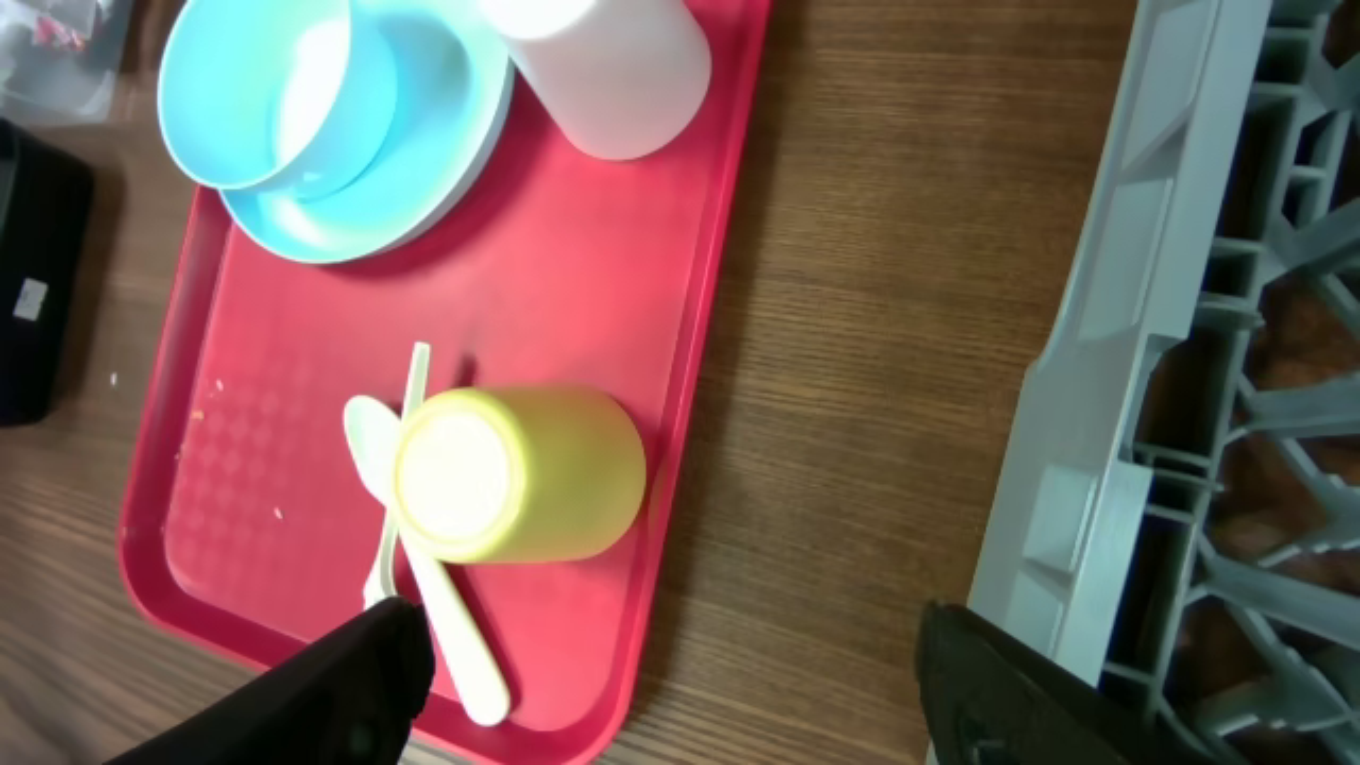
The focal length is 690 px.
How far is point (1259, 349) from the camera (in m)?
0.228
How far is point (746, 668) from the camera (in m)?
0.270
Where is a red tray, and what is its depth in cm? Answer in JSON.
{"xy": [549, 287], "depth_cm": 31.2}
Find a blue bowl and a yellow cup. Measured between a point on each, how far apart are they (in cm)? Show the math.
Blue bowl: pixel (277, 96), depth ~ 36.7 cm
Yellow cup: pixel (521, 464), depth ~ 21.4 cm
Gap across the image ~ 24.3 cm
Depth gap = 36.7 - 21.4 = 15.3 cm
Total distance = sqrt(gap across the image**2 + depth gap**2) = sqrt(24.3**2 + 15.3**2) = 28.7 cm
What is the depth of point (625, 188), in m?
0.305
